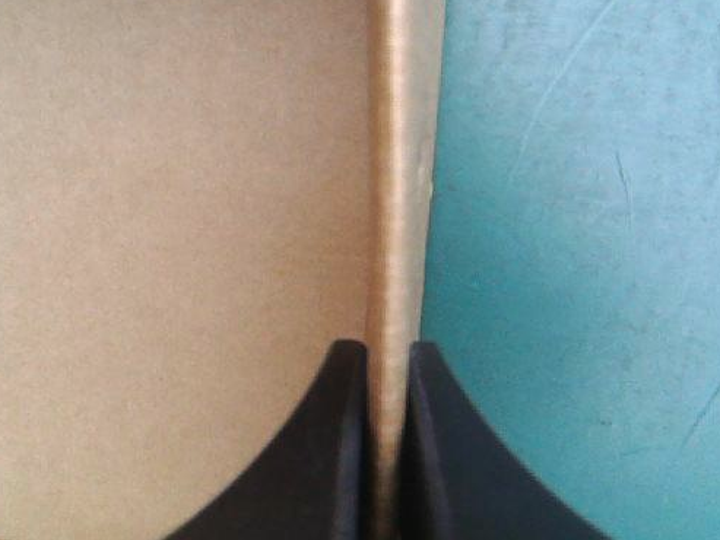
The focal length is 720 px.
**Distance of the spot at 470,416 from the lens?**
approx. 9.6 centimetres

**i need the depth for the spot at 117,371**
approx. 20.9 centimetres

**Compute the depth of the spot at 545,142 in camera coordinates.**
approx. 18.4 centimetres

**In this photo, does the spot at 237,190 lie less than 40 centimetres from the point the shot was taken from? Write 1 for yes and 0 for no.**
1

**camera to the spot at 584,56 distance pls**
approx. 17.9 centimetres

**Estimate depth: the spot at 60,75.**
approx. 19.6 centimetres

